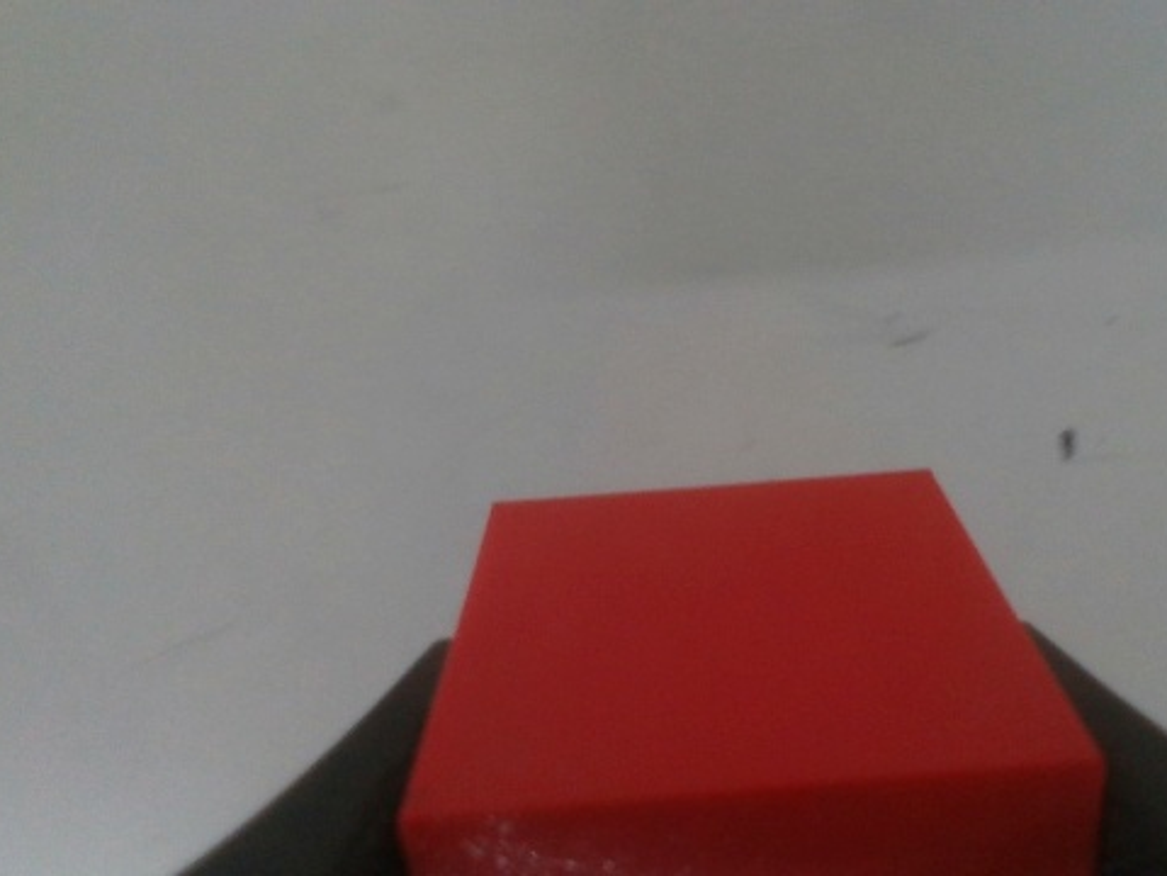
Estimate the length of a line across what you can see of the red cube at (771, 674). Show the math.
Real size ≈ 5.7 cm
Edge pixels: (443, 674), (1051, 674)
Apparent size = 1051 - 443 = 608 px
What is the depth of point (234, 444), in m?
0.185
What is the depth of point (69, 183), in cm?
17.3
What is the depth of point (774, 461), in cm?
19.2
